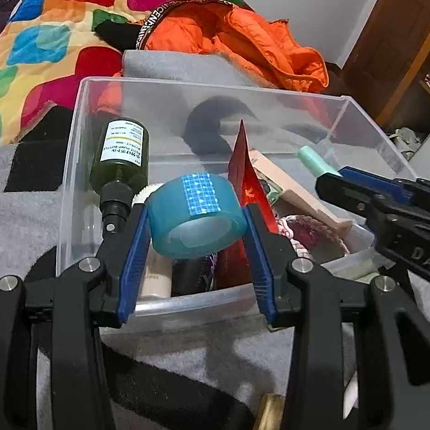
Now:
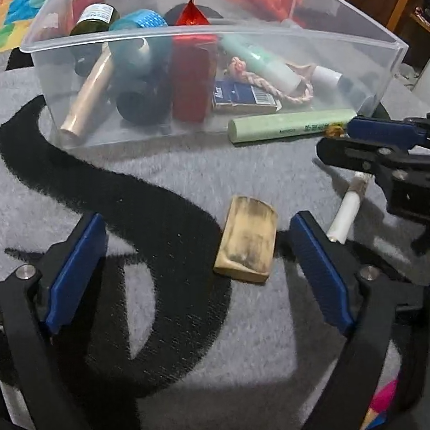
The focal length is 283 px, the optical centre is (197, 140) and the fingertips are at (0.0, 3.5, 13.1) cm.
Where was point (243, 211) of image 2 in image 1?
[274, 406]
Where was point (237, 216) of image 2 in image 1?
[270, 411]
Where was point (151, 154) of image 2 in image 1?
[191, 348]
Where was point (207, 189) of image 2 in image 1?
[242, 380]
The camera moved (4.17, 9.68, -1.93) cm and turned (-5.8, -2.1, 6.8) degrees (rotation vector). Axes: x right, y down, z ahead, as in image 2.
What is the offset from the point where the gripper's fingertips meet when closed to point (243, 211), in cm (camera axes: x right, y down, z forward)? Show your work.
In image 1: (274, 406)
Lens distortion: too large to triangulate
Depth by eye ≈ 12.9 cm
Right of the camera = (x - centre x) * depth / focal length = (243 - 197) * 12.9 / 283 = 2.1 cm
Down from the camera = (y - centre y) * depth / focal length = (211 - 140) * 12.9 / 283 = 3.2 cm
Offset = (right, down, depth) - fingertips = (2.1, 3.2, 12.9) - (0.0, 3.5, 13.1) = (2.1, -0.3, -0.2) cm
Would the fingertips close on that exact spot? maybe
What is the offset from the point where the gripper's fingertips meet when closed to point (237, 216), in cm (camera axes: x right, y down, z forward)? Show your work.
In image 1: (270, 411)
Lens distortion: too large to triangulate
Depth by eye ≈ 12.6 cm
Right of the camera ≈ 1.9 cm
Down from the camera ≈ 3.5 cm
Offset = (right, down, depth) - fingertips = (1.9, 3.5, 12.6) - (0.0, 3.5, 13.1) = (1.9, 0.0, -0.5) cm
Would the fingertips close on that exact spot? yes
